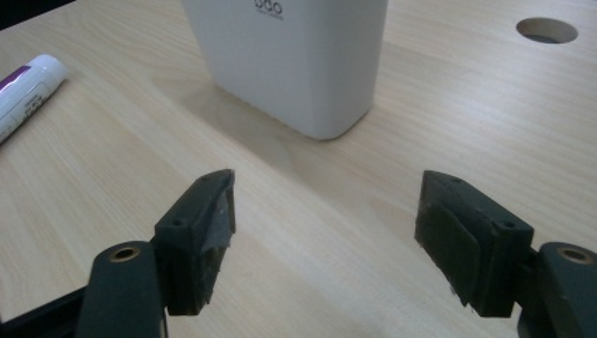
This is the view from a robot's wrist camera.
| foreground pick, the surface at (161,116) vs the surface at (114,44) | The surface at (161,116). |
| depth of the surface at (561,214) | 18 cm. |
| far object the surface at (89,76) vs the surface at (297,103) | The surface at (89,76). |
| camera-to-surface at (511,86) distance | 25 cm. |
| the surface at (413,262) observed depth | 17 cm. |
